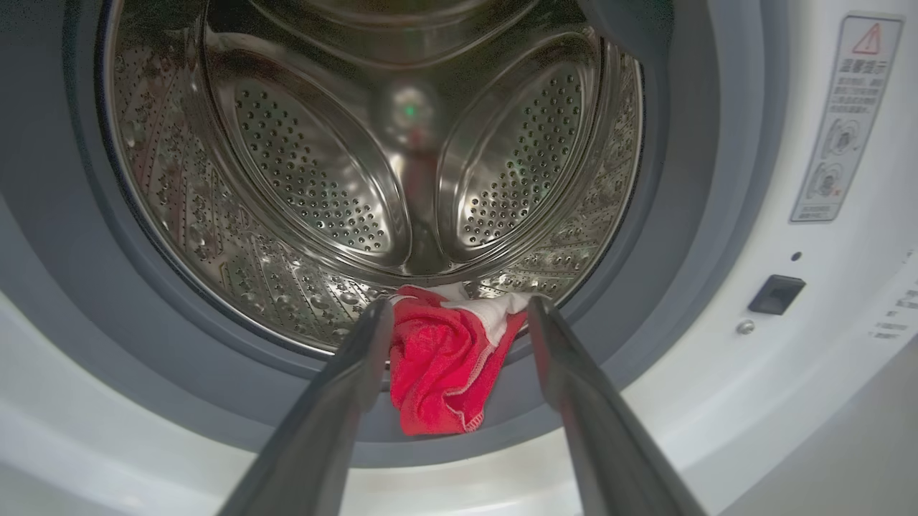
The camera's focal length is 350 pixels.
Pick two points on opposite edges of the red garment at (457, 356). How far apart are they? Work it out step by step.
Real size: about 9.2 cm
Endpoints: (452, 433), (462, 300)
Size in the image = sqrt((462 - 452)^2 + (433 - 300)^2) = 133 px
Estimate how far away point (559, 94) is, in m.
0.412
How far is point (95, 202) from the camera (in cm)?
16.0
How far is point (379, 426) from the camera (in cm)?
21.0
